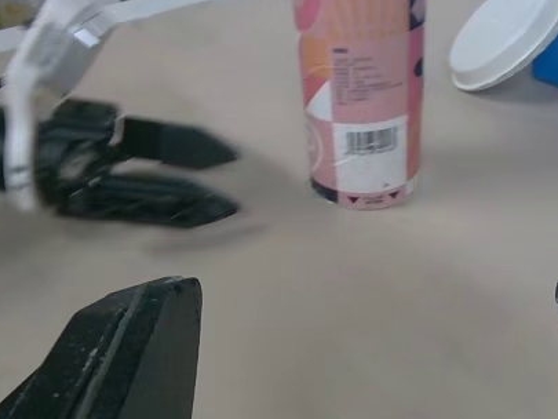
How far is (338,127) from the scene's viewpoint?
0.912ft

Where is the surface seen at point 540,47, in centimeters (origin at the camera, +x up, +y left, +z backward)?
(11.2, -18.0, -36.1)

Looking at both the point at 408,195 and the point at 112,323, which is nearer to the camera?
the point at 112,323

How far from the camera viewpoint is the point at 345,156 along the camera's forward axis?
0.937 feet

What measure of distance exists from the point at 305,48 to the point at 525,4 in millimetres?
205

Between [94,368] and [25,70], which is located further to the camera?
[25,70]

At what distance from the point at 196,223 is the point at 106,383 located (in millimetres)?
228

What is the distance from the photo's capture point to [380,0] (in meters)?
0.24

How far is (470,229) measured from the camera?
27.3 cm

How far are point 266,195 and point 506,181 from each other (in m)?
0.14

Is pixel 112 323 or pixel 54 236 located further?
pixel 54 236

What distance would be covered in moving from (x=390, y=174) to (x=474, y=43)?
18.6 centimetres

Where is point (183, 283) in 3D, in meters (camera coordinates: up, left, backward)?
(-0.012, 0.015, -0.089)

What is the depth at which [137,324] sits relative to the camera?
0.237ft

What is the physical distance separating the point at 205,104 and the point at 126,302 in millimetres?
380

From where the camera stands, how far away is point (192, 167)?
342mm

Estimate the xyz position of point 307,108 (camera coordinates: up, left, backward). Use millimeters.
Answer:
(53, -16, -287)

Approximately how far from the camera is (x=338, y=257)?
26.6 cm

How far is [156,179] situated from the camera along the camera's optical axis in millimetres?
282

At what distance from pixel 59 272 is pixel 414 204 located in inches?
7.46

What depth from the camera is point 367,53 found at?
25.1cm
